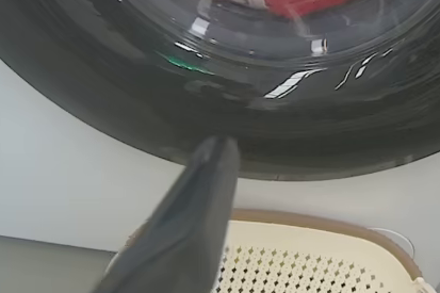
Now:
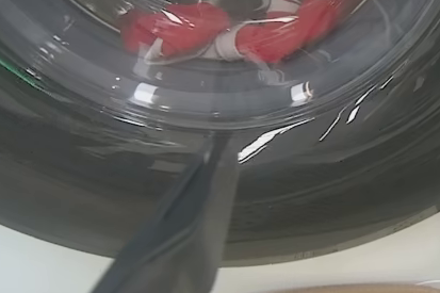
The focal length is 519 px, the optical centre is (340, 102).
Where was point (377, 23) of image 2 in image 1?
[384, 6]
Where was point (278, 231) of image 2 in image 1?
[269, 154]
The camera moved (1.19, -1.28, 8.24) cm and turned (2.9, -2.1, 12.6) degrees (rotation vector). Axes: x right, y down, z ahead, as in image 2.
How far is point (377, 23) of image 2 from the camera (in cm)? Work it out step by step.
Match in image 1: (384, 6)
Lens distortion: small
Corrected for the turn = (384, 6) rotated by (-2.9, 2.1, -12.6) degrees = (384, 23)
Shift in x = 384 - 377 = 7 px, too small to triangulate
Estimated depth ≈ 36.9 cm
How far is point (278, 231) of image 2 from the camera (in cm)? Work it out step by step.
Match in image 1: (269, 154)
Lens distortion: small
Corrected for the turn = (269, 154) rotated by (-2.9, 2.1, -12.6) degrees = (304, 192)
Shift in y = 192 - 231 = -39 px
Pixels from centre = 192 - 102 = 90 px
Depth = (focal length · move down - pixels from centre · move ahead) / shift = (519 · (-1.28) - 90 · 8.24) / (-39) = (-664.32 - 741.6) / (-39) = -1405.92 / (-39) = 36.0 cm
